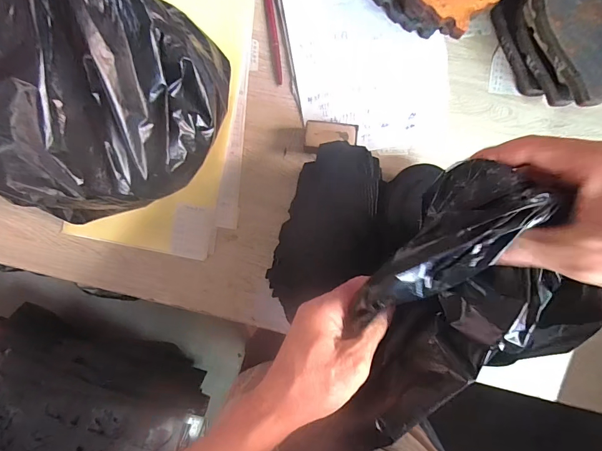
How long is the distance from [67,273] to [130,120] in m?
0.29

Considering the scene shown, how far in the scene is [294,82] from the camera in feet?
1.63

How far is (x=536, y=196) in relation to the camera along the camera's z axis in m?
0.21

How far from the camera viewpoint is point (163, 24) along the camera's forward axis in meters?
0.36

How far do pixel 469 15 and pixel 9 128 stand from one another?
501mm

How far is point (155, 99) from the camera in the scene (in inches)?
14.04

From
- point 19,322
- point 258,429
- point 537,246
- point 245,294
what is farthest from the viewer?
point 19,322

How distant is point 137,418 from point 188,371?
21.8cm

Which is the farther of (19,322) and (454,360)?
(19,322)

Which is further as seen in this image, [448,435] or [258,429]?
[448,435]

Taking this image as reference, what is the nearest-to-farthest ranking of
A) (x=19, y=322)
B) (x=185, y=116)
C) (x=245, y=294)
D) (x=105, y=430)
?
1. (x=185, y=116)
2. (x=245, y=294)
3. (x=105, y=430)
4. (x=19, y=322)

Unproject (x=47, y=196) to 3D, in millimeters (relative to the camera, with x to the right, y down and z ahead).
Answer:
(-277, -30, 396)

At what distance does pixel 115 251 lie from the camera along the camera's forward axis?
0.49m

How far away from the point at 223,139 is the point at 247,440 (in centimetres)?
37.8

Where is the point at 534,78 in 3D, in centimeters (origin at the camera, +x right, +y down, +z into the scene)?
(29.7, -18.5, 47.4)

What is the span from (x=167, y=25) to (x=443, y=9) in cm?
29.8

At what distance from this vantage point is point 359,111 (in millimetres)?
497

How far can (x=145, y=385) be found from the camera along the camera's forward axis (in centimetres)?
100.3

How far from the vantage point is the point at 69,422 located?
35.90 inches

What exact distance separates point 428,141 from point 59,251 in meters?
0.53

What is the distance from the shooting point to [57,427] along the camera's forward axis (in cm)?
91.0

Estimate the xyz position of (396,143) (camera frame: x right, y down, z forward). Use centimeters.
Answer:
(12.9, -10.9, 49.8)

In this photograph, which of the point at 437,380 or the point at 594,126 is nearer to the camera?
the point at 437,380
